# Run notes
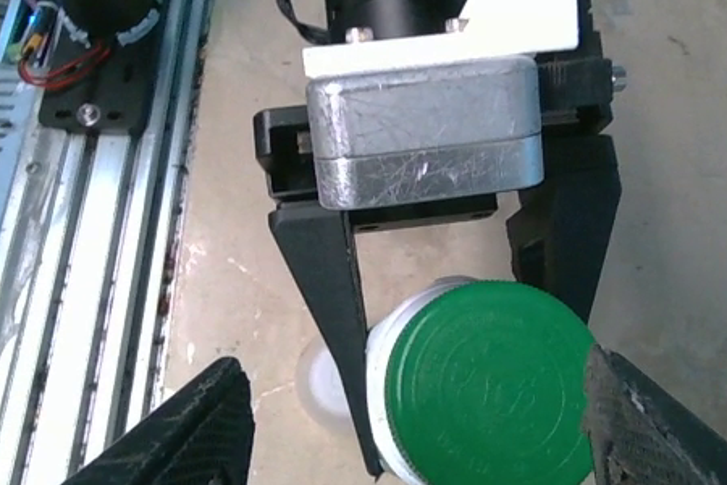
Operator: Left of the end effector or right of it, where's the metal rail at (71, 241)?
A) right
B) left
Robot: B
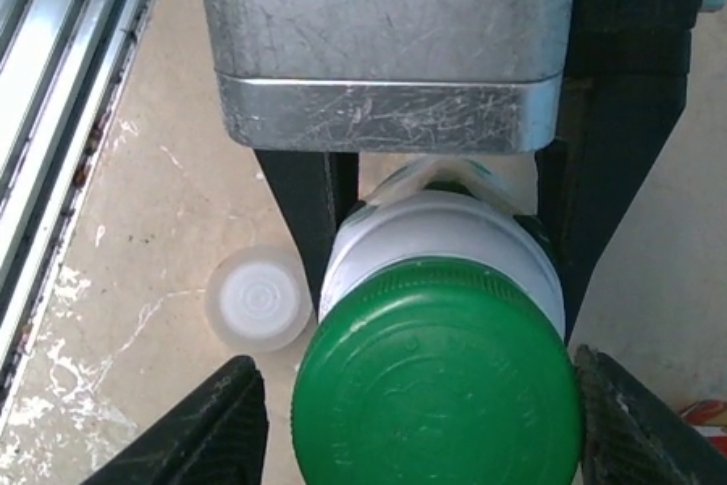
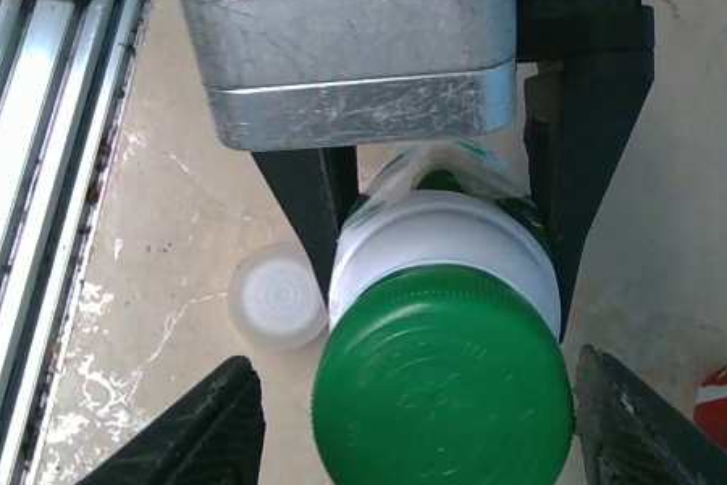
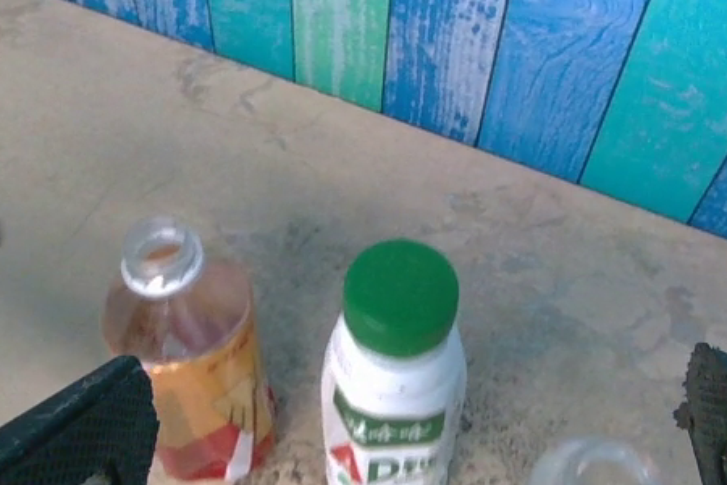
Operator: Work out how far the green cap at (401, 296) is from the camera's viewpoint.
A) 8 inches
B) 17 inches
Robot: A
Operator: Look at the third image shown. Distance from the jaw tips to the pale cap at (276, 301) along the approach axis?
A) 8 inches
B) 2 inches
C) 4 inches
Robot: A
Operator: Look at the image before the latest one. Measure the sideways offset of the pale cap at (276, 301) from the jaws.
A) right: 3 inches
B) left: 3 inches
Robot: B
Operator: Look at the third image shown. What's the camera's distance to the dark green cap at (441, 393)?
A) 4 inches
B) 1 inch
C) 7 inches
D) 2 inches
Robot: A
